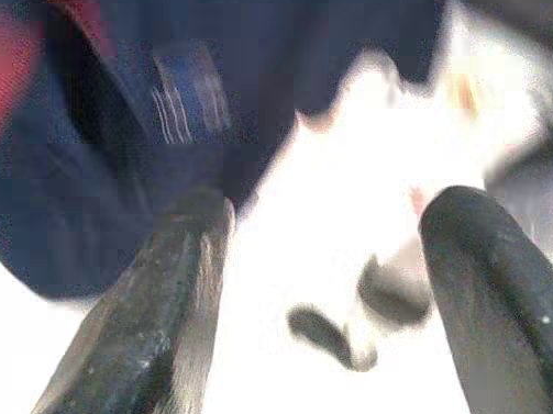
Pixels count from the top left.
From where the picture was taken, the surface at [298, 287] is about 805mm away.
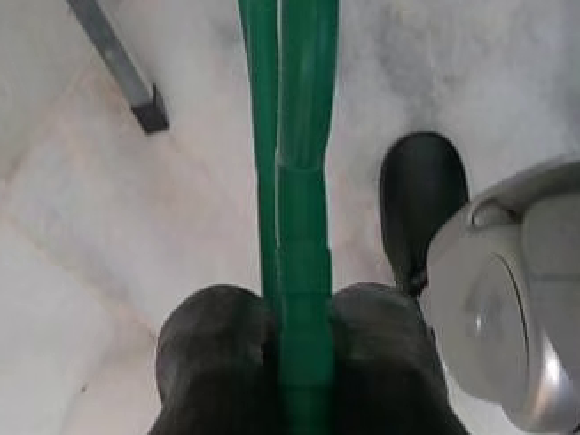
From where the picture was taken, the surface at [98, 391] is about 626mm away.
